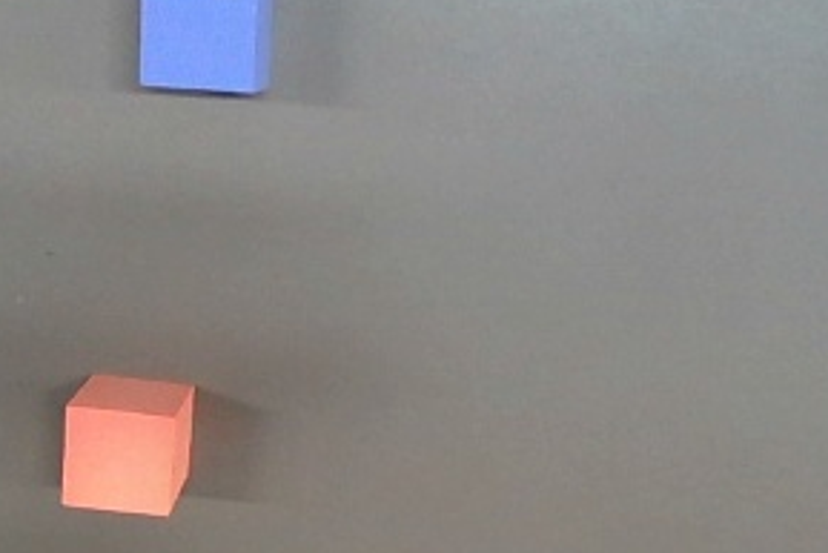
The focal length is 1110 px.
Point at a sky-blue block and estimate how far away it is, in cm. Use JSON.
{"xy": [204, 18], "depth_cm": 56.8}
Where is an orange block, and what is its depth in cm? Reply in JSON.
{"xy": [127, 425], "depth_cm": 61.7}
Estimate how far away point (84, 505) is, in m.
0.628
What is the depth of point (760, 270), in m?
0.649
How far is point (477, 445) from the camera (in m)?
0.678
